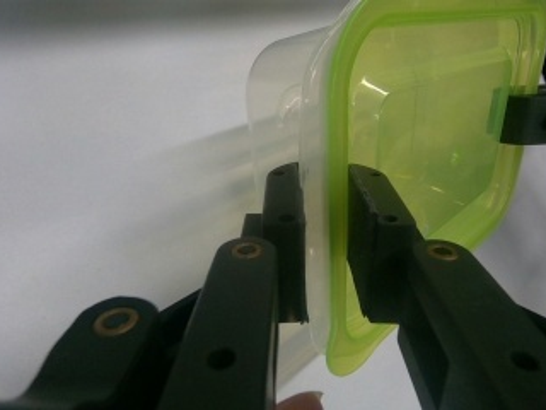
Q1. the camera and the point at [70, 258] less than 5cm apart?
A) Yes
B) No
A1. B

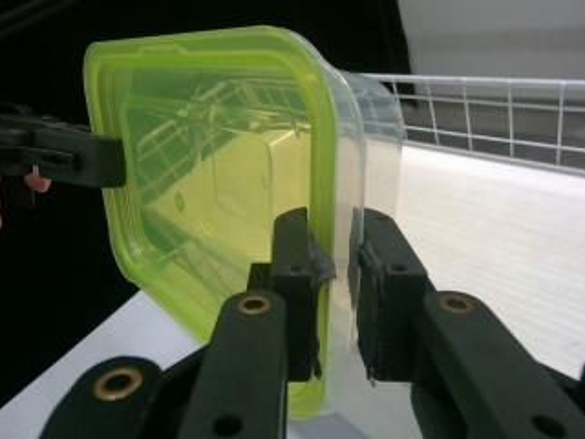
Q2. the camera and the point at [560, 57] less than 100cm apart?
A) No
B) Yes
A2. A

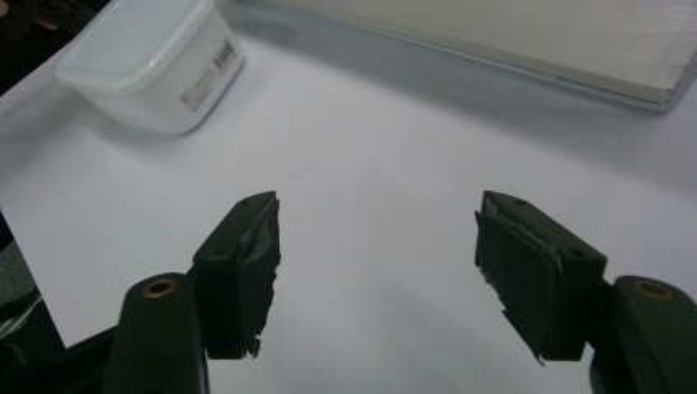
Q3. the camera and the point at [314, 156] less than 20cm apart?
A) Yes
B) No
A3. B

